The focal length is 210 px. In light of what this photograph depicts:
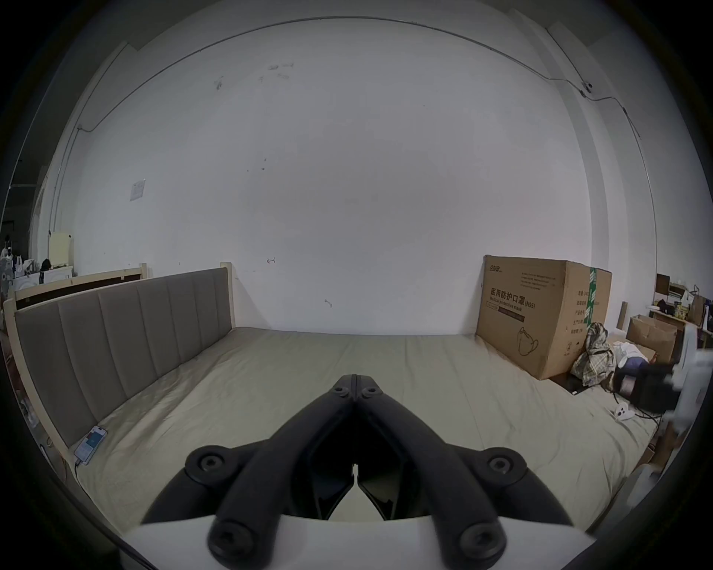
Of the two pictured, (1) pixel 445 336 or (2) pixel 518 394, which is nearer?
(2) pixel 518 394

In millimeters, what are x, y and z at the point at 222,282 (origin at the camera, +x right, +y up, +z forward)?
(-734, 18, 998)

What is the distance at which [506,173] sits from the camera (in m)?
1.027

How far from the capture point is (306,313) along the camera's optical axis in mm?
1152

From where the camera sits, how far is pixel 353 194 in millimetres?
1061

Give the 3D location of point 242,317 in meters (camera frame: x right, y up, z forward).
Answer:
(-0.692, -0.192, 1.146)

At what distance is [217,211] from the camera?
104.5 centimetres

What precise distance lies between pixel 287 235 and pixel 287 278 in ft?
0.778

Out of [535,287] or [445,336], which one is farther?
[445,336]

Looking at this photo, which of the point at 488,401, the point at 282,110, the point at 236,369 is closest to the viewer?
the point at 488,401

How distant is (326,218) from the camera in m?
1.079

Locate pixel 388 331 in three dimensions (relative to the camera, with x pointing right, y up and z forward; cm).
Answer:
(18.2, -25.9, 117.2)

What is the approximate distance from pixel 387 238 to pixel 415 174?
40.3 centimetres

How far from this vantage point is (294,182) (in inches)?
41.10

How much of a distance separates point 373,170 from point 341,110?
0.467m

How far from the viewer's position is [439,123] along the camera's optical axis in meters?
0.986

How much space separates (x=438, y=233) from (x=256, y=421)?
1.168m

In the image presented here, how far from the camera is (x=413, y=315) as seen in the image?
1.162 meters

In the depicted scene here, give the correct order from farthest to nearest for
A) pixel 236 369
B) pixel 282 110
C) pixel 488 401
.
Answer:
pixel 282 110 → pixel 236 369 → pixel 488 401

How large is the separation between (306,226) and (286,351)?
0.650 meters

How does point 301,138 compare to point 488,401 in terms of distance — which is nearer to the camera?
point 488,401

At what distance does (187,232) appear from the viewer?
105.0 cm

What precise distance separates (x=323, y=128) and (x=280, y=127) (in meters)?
0.271
